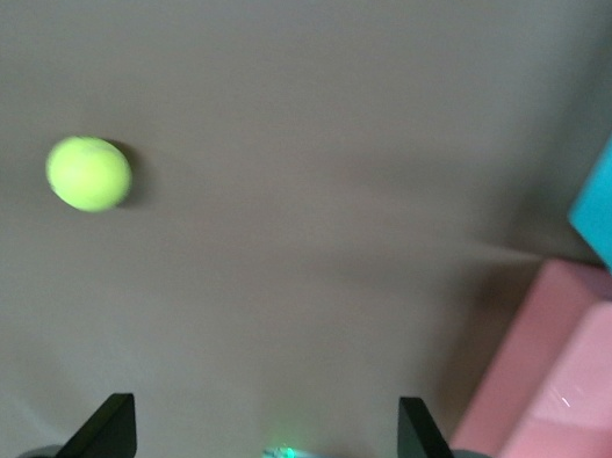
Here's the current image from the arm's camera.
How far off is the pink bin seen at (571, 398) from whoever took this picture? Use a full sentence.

The camera is separated from the pink bin seen at (571, 398) by 20.9 inches.

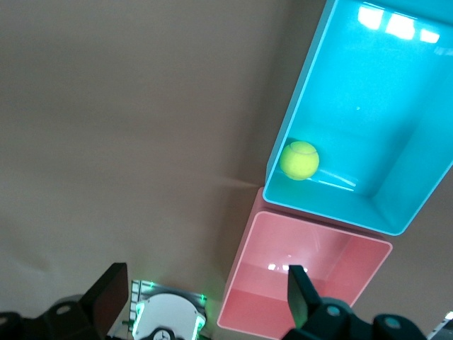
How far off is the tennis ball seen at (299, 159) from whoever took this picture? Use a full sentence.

The camera is separated from the tennis ball seen at (299, 159) by 17.7 inches.

